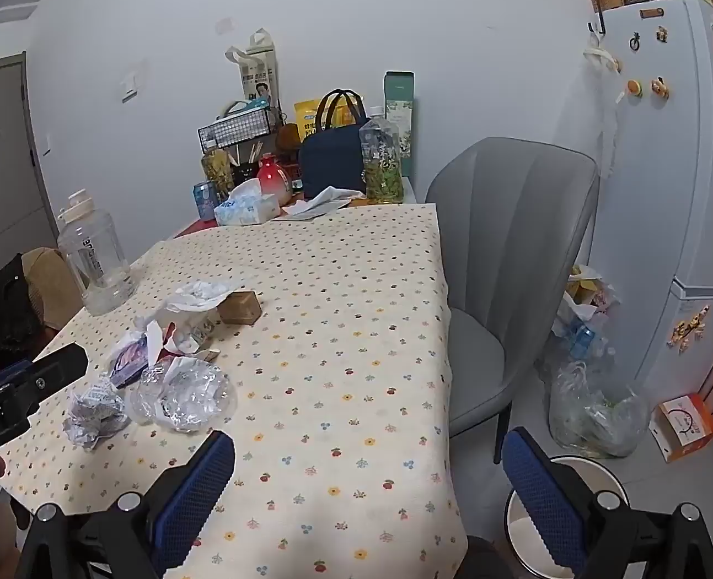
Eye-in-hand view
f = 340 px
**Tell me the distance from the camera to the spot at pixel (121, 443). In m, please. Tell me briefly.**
Maybe 0.244 m.

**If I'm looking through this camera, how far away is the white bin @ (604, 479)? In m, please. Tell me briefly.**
Estimated at 0.414 m.

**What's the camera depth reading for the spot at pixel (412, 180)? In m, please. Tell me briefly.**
Roughly 1.132 m from the viewpoint.

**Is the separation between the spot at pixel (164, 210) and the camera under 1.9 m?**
Yes

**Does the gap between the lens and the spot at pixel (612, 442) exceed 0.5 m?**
Yes

